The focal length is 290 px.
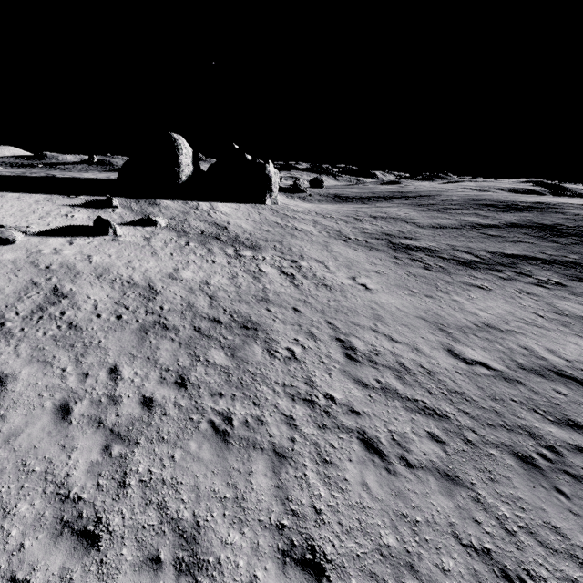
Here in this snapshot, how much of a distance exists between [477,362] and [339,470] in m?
8.13

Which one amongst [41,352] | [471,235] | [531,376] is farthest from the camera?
[471,235]

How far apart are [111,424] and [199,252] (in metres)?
14.9

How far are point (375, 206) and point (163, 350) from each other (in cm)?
6406

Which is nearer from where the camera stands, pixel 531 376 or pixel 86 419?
pixel 86 419

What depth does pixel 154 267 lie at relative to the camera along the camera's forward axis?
1727cm

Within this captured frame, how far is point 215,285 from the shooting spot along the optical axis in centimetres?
1639

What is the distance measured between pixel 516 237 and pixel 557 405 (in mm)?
29276

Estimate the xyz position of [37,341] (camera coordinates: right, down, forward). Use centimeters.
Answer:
(-862, 169, 991)

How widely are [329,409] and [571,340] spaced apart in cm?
1318

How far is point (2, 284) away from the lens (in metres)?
12.5

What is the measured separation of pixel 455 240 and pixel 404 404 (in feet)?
90.8

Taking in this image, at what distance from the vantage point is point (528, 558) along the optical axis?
5758mm

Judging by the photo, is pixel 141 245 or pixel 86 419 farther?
pixel 141 245

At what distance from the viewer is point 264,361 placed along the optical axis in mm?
10703

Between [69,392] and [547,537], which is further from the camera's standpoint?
[69,392]

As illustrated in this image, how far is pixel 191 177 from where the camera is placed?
34438mm

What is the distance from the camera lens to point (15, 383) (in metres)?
8.21

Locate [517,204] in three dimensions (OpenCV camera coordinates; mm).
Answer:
(38634, -14847, 49750)

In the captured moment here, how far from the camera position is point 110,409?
26.0 ft

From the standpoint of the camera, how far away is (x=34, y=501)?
5.73 metres

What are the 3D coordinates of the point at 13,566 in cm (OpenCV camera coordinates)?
(-464, 458, 486)

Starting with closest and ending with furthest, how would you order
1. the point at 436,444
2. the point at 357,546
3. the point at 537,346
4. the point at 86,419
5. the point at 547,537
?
the point at 357,546, the point at 547,537, the point at 86,419, the point at 436,444, the point at 537,346
